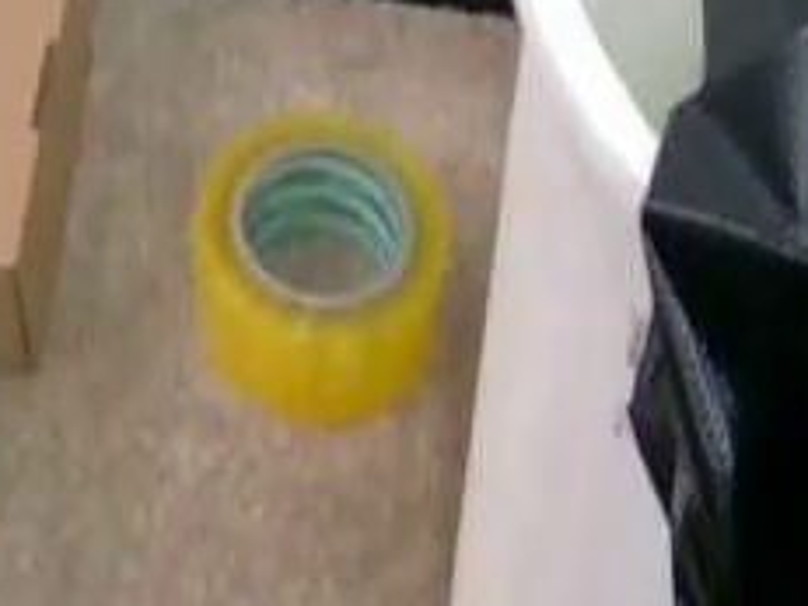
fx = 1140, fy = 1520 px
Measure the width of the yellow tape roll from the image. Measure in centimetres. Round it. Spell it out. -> twelve centimetres
